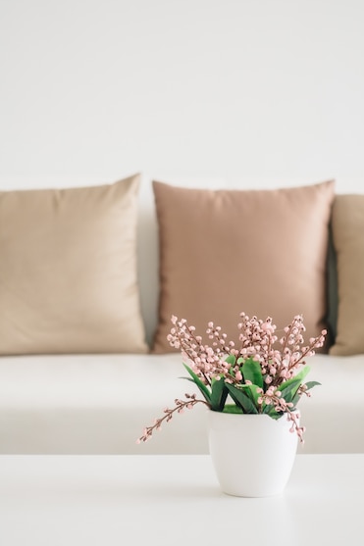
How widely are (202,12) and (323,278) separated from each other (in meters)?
1.23

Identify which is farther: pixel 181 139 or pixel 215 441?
pixel 181 139

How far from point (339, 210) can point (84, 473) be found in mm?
1577

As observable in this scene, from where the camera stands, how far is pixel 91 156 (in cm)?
309

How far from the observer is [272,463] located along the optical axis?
1168mm

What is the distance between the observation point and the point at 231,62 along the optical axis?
10.2 feet

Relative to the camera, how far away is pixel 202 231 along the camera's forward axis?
255 cm

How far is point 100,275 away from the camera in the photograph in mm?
2515

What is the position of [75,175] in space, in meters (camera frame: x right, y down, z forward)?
(-0.41, -0.37, 3.05)

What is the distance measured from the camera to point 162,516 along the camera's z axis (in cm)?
109

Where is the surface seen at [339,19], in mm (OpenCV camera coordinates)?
(621, -998, 3123)

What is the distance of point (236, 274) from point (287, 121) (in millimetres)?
901

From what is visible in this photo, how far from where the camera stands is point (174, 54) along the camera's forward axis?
311 centimetres

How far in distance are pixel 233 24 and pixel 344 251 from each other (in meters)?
1.11

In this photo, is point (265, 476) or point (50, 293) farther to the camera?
point (50, 293)

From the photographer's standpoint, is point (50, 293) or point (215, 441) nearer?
point (215, 441)

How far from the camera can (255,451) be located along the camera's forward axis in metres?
1.17

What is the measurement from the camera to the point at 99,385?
6.59ft

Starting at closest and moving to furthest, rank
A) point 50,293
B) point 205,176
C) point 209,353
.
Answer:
point 209,353
point 50,293
point 205,176

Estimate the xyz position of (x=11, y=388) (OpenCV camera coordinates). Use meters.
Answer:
(-0.43, 0.29, 1.99)

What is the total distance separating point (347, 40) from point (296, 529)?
249cm

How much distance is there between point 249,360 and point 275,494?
0.21 m

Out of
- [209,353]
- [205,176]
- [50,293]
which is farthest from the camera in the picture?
[205,176]
